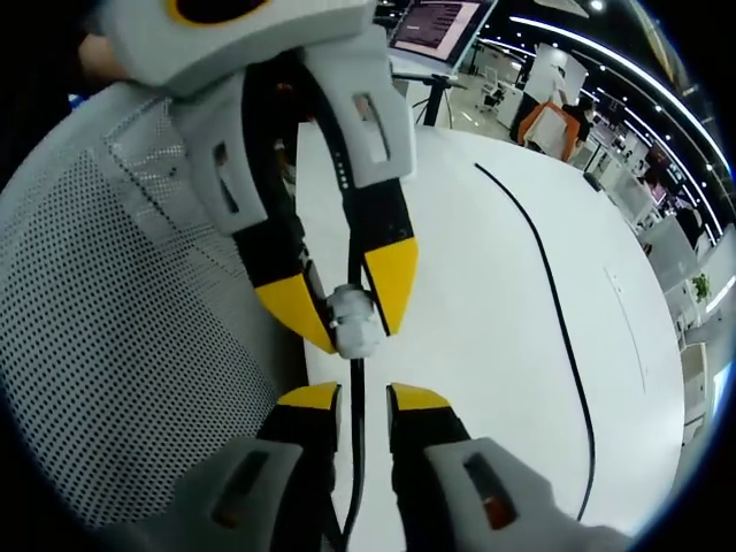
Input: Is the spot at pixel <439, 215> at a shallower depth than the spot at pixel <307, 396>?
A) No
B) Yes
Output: A
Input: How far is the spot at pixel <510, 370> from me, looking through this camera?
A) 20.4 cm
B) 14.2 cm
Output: A
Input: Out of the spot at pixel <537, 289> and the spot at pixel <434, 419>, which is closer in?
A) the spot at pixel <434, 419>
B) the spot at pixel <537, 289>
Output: A
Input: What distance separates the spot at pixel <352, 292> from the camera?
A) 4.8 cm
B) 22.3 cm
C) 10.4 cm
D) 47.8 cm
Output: C
